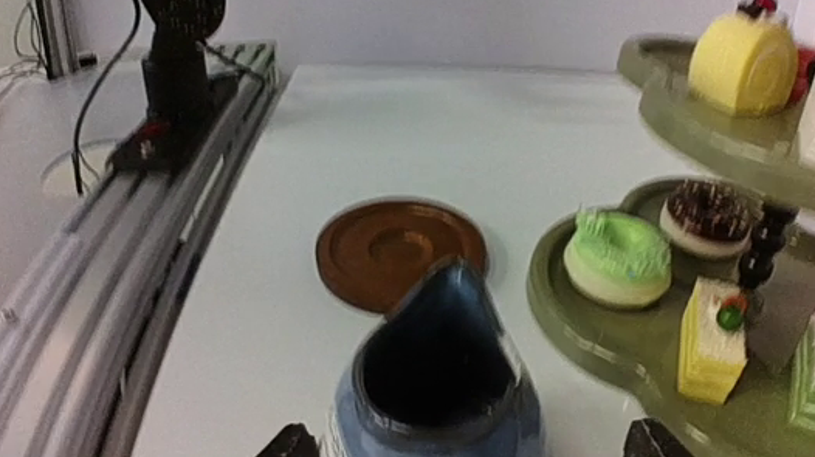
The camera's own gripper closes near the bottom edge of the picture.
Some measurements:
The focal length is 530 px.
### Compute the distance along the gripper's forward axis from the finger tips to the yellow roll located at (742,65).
17.4cm

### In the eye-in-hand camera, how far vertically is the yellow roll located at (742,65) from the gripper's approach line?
3.5cm up

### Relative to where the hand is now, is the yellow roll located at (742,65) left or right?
right

